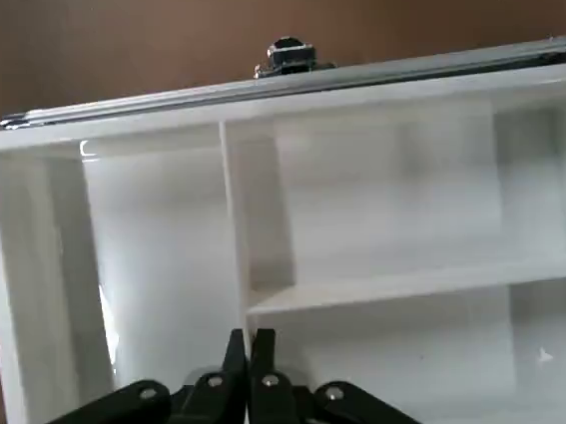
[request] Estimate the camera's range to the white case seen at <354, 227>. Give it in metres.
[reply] 0.167 metres
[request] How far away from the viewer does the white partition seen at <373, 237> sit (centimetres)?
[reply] 16.7 centimetres
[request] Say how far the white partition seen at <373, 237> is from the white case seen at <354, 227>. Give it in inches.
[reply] 0.4 inches
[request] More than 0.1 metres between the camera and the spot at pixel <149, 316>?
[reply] yes
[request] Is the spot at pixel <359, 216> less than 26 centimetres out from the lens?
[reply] yes
